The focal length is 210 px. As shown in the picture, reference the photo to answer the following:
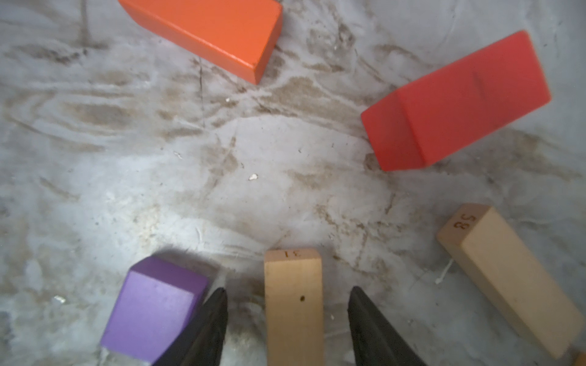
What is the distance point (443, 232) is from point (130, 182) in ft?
0.51

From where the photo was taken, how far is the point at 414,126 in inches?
2.97

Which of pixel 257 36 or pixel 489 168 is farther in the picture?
pixel 489 168

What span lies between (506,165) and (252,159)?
0.14 m

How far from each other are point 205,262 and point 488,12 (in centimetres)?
19.1

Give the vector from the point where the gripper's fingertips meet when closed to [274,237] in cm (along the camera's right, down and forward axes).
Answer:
(-0.6, -2.5, 0.6)

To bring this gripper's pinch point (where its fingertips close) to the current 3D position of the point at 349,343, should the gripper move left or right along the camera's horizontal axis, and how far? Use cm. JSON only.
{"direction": "right", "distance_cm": 3.2}

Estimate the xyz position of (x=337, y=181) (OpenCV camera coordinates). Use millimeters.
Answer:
(24, 0, 103)

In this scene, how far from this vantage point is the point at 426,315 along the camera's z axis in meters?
0.11

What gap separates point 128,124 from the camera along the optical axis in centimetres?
9.4

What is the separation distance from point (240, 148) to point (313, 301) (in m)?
0.07

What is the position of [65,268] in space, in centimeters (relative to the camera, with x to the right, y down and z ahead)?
(-10.0, 3.7, 9.2)

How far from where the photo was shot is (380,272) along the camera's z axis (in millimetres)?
105

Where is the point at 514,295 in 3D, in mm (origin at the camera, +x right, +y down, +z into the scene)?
(105, 50, 96)

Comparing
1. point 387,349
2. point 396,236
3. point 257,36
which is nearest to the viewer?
point 387,349

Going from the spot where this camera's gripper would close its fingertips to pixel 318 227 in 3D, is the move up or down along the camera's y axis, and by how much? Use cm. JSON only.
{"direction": "up", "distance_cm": 2.9}

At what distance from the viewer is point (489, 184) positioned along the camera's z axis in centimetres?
11.1

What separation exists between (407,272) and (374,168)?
0.05 meters

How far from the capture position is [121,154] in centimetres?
9.4

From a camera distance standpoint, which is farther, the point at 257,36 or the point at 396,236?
the point at 396,236

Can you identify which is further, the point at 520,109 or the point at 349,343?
the point at 349,343

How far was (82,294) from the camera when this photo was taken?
9.3 cm

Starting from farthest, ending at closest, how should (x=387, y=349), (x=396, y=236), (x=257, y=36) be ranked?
(x=396, y=236) → (x=257, y=36) → (x=387, y=349)

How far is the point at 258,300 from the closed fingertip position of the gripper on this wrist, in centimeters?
1.5

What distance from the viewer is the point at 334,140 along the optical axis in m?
0.10

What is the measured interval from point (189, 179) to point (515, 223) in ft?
0.57

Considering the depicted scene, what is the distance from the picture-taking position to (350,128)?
104mm
